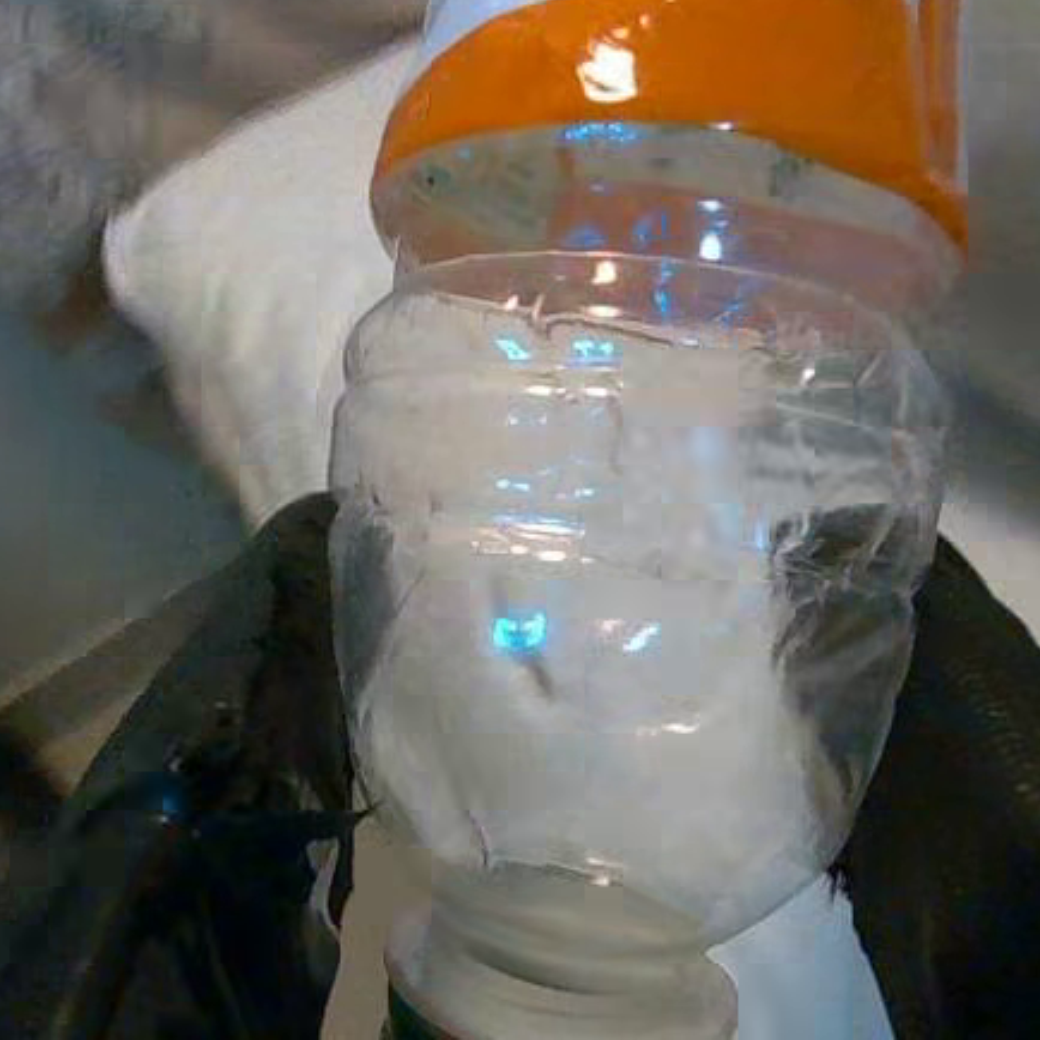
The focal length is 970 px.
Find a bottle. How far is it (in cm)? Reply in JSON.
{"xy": [669, 746], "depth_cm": 6.6}
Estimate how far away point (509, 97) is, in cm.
7.0
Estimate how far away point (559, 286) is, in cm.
6.9
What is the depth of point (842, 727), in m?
0.068
